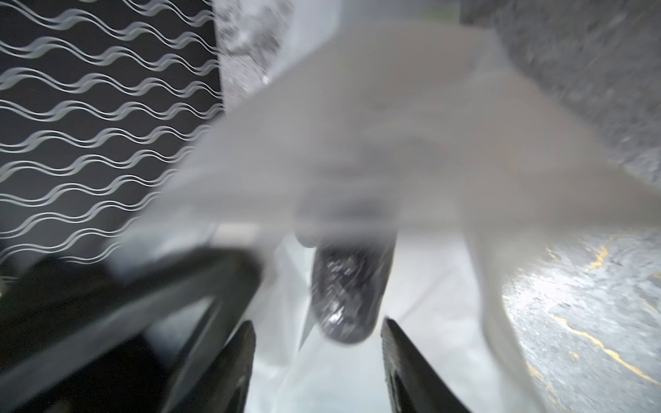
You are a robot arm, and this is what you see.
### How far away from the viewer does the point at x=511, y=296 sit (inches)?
6.6 in.

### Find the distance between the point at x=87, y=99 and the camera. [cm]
38.2 cm.

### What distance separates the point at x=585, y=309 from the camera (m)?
0.140 m.

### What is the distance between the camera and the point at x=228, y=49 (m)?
0.408 m.

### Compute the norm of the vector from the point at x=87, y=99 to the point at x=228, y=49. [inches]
9.6 in.

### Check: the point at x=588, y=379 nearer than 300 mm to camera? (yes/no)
Yes.

